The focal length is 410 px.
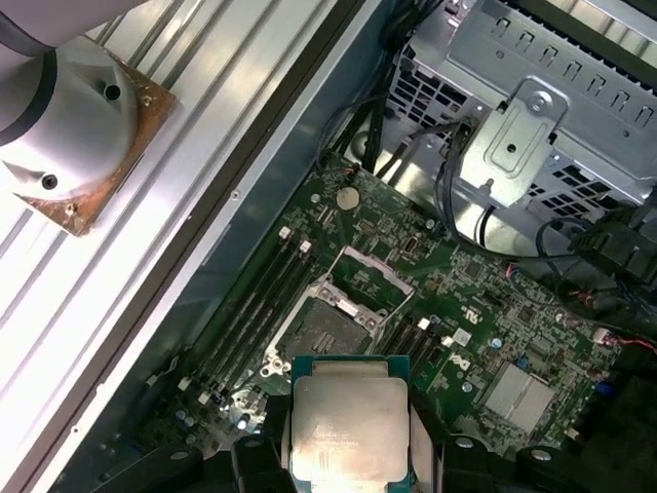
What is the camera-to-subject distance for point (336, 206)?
350 mm

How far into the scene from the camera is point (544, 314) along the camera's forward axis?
344mm

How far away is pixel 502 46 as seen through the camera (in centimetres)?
27.5

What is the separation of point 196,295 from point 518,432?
283mm

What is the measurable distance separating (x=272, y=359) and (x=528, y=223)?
0.836ft

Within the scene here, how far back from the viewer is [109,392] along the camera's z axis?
0.20m

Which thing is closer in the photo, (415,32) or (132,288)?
(415,32)

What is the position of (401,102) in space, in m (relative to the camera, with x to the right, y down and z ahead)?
(0.064, -0.126, 0.344)

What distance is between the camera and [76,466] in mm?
240

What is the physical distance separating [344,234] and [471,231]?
0.12m

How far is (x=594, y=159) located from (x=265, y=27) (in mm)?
305

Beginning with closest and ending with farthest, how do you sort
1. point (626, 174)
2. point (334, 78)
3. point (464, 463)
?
point (464, 463) → point (334, 78) → point (626, 174)

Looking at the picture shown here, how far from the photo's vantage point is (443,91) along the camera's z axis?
0.962 feet

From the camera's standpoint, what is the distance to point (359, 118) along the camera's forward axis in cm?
37.1

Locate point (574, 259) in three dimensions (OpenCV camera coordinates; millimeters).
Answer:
(203, 7, 331)

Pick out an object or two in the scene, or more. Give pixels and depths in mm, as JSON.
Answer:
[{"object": "cpu", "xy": [350, 430], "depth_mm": 148}]

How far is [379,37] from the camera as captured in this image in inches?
11.86

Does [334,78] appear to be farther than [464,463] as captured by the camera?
Yes
